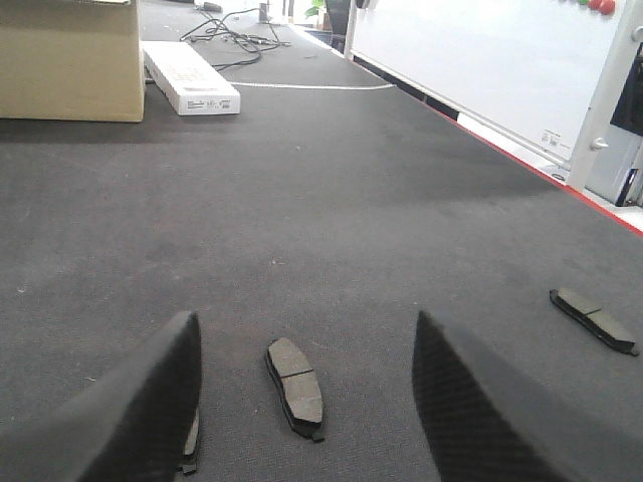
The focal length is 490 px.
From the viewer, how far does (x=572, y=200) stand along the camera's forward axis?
2.947ft

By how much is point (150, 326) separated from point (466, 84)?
3.446 ft

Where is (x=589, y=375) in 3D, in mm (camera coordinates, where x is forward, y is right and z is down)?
(507, 285, 158)

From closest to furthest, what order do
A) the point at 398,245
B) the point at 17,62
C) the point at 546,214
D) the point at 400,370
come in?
the point at 400,370
the point at 398,245
the point at 546,214
the point at 17,62

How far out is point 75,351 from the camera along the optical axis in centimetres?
46.2

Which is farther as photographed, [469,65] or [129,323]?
[469,65]

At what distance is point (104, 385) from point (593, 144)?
1.02 m

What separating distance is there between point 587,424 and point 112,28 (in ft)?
3.28

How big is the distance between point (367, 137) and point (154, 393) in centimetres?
103.9

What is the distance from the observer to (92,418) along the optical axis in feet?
0.26

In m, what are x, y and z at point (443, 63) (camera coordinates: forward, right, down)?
(1.348, 0.366, -0.422)

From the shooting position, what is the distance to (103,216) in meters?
0.68

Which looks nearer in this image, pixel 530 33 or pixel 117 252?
pixel 117 252

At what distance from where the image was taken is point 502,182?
94.1cm

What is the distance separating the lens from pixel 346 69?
5.472 ft

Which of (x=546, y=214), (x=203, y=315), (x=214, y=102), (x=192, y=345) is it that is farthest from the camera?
(x=214, y=102)

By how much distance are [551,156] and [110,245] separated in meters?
0.86

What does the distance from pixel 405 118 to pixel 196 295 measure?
0.85 metres

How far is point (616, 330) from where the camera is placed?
1.816 ft

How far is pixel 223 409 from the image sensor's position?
42.5 cm

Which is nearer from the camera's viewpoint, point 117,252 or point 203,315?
point 203,315

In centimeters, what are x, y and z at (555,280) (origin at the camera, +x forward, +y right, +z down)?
(65.6, 32.5, 8.0)

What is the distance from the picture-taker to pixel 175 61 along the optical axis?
1.30m
